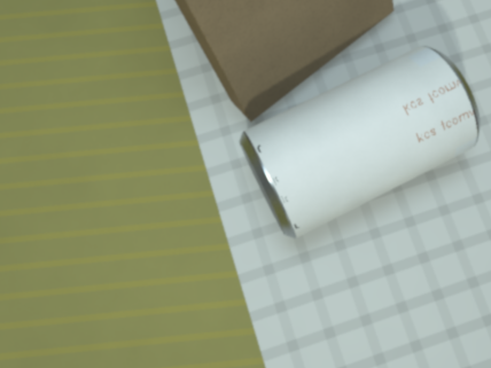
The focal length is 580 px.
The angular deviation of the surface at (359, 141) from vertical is 79°.
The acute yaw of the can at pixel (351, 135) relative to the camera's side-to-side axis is 26°.
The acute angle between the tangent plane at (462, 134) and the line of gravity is 37°.
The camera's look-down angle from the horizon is 79°.
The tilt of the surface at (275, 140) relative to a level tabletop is 26°.
